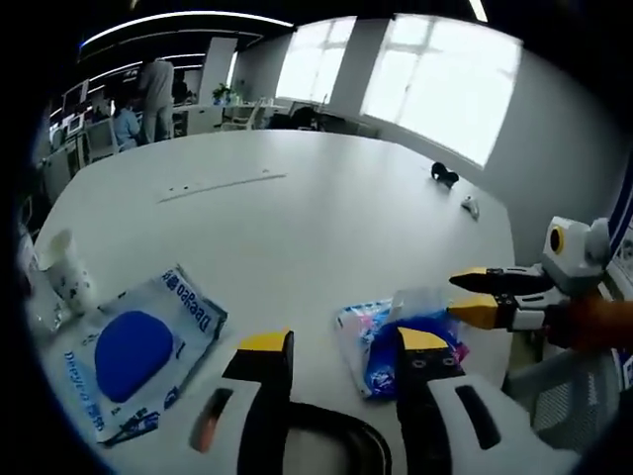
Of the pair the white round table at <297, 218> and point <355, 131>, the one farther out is point <355, 131>.
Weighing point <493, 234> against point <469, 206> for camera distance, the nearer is point <493, 234>.
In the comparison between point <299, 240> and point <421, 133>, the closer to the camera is point <299, 240>.
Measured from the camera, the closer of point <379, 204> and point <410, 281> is point <410, 281>.
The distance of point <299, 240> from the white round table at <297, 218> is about 0.059 meters.
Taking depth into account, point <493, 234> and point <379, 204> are 0.459 meters apart.
